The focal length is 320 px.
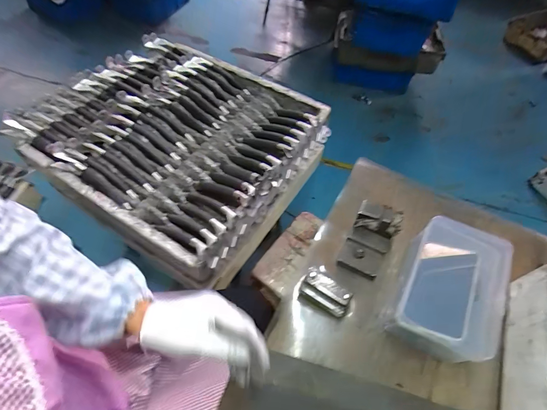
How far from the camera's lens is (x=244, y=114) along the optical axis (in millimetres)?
840

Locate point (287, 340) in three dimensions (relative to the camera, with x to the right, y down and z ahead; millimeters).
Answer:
(20, 190, 448)

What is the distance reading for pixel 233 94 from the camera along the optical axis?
916mm

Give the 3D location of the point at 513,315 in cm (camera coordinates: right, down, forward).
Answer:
(34.7, 16.0, 46.2)

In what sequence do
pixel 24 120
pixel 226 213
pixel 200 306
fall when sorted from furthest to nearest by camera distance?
pixel 24 120, pixel 226 213, pixel 200 306

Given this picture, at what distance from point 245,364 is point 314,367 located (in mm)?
154

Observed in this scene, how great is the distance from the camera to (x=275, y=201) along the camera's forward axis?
34.27 inches

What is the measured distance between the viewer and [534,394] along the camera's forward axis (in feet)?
1.209

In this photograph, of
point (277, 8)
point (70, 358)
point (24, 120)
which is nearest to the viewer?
point (70, 358)

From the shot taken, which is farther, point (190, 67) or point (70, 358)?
point (190, 67)

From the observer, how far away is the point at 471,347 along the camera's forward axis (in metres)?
0.379

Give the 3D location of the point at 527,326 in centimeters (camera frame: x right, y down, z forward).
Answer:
(34.0, 16.3, 42.7)

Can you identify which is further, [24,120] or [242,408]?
[24,120]

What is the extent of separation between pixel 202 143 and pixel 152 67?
1.003 ft

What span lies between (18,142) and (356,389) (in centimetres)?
83.5

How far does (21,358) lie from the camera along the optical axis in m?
0.253

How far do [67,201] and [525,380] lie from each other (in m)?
1.029

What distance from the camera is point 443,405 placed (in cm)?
42.1

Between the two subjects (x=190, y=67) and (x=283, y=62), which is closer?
(x=190, y=67)

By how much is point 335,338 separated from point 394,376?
0.089 m

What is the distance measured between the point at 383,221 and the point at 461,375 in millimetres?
237

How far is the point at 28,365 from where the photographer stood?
0.255 meters

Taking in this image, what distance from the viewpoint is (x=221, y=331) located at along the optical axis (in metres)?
0.327
